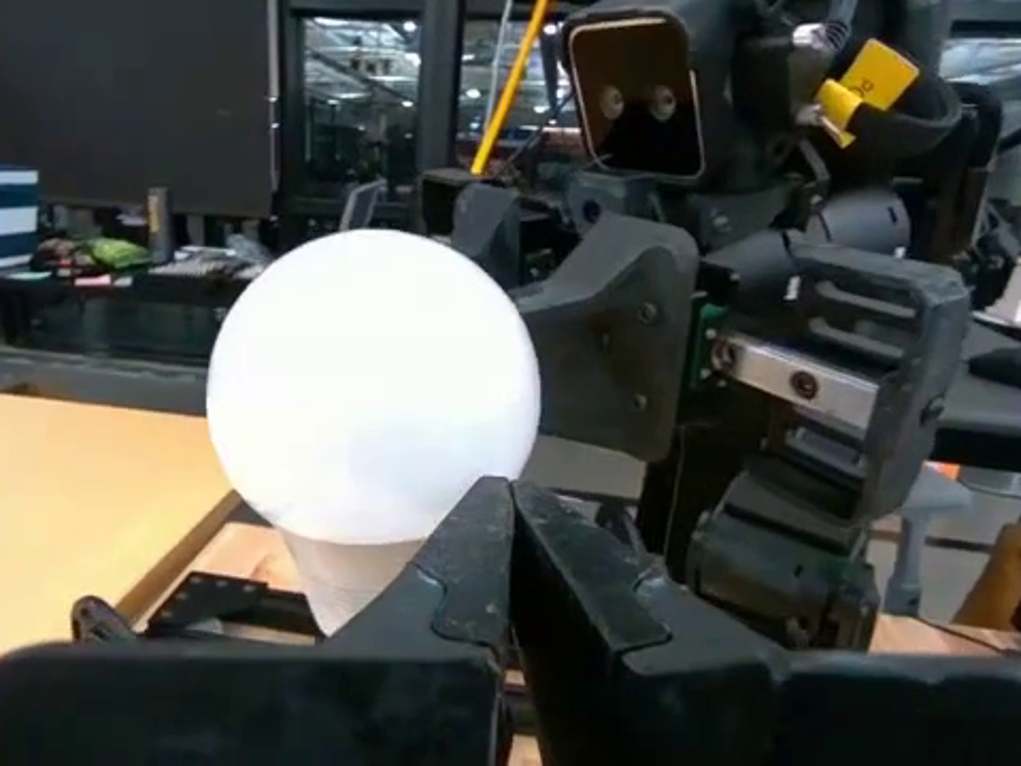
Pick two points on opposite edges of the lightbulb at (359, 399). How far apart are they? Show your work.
Physical span ≈ 6.1 cm
Edge pixels: (245, 497), (495, 284)
Span in the image = sqrt((495 - 245)^2 + (497 - 284)^2) = 328 px
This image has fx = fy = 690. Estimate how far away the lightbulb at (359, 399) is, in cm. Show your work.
Depth = focal length * physical span / span in the image = 690 * 6.1 / 328 = 12.8 cm
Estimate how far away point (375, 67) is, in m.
3.083
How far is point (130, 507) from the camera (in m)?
0.632
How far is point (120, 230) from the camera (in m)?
2.075
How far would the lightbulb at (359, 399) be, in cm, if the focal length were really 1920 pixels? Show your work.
Depth = focal length * physical span / span in the image = 1920 * 6.1 / 328 = 35.7 cm
